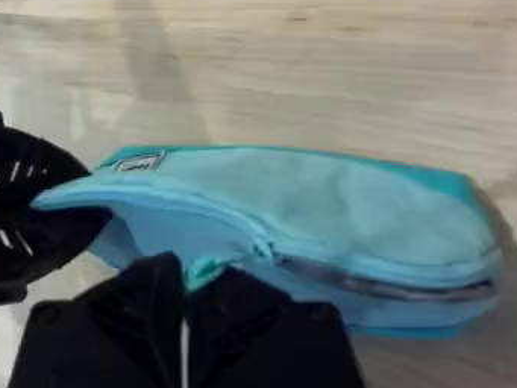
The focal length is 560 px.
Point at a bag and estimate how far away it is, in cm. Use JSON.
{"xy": [363, 232], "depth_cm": 21.6}
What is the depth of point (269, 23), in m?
0.309
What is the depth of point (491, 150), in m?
0.249
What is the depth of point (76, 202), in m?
0.258
